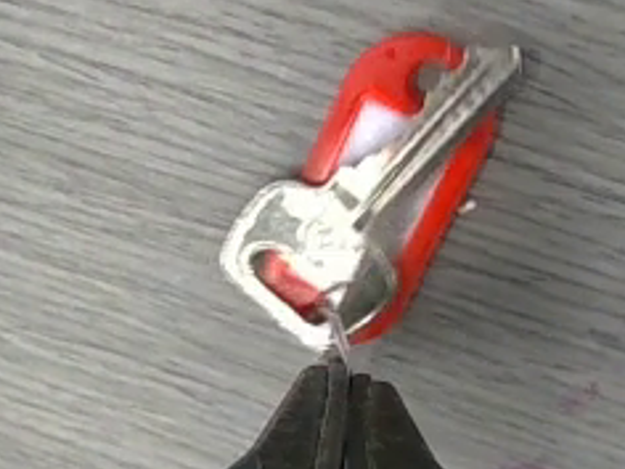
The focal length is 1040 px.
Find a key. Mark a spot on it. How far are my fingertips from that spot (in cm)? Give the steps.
Where the fingertips would meet: at (344, 405), depth ≈ 14.9 cm
Key: at (316, 226), depth ≈ 14.9 cm
Ahead = object depth − fingertip depth = 14.9 − 14.9 = 0.0 cm
Right of the fingertips ≈ -0.4 cm
Down from the fingertips ≈ -2.6 cm
Straight-line distance = √(ahead² + right² + down²) = √(0.0² + (-0.4)² + (-2.6)²) = 2.6 cm
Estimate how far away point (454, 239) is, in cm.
15.1
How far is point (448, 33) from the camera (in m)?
0.14
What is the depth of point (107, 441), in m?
0.18
